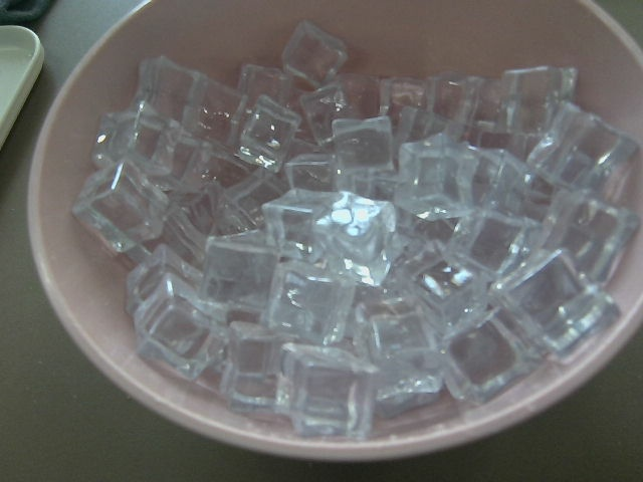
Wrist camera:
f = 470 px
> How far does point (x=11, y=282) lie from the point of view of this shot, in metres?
0.246 m
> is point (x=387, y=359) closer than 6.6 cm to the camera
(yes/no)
No
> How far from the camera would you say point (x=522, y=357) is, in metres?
0.141 m
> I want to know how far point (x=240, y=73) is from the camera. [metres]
0.222 m
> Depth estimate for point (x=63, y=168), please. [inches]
6.5 in
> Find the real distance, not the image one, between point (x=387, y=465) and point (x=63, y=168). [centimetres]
16.8 cm
